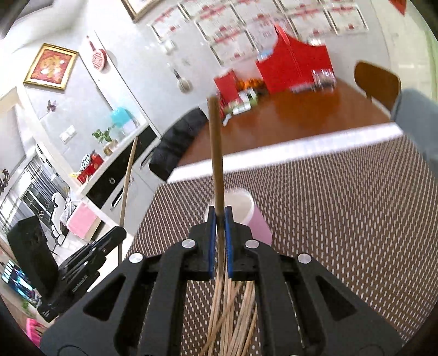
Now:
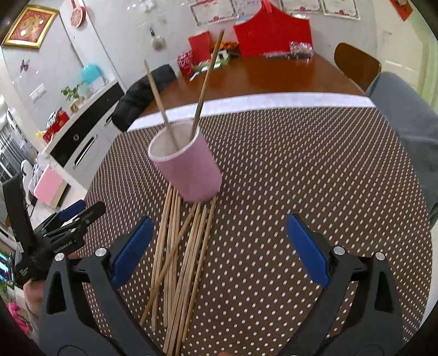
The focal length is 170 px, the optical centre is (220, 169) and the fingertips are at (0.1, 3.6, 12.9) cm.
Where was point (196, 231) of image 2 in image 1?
[251, 286]
